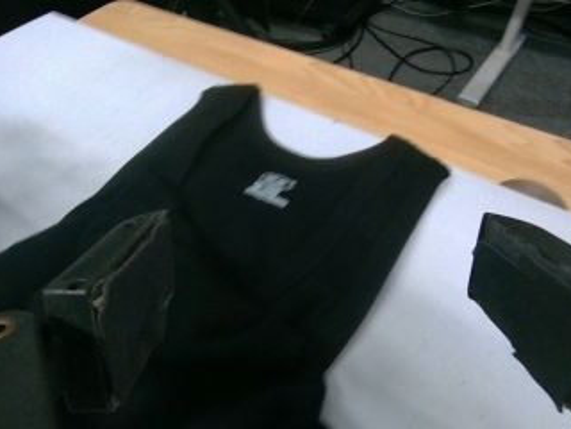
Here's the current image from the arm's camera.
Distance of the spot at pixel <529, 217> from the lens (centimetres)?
24.7 centimetres.
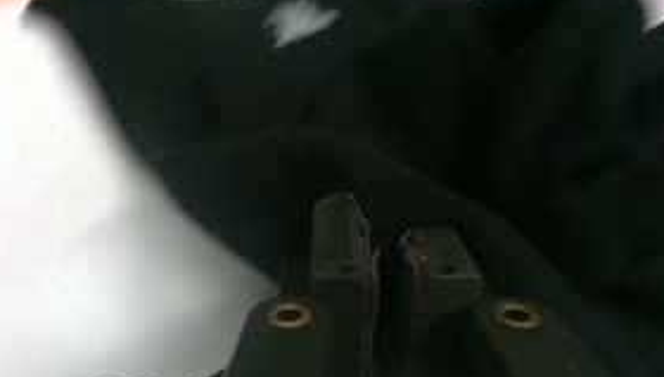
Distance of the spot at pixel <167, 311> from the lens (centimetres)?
16.3 centimetres.
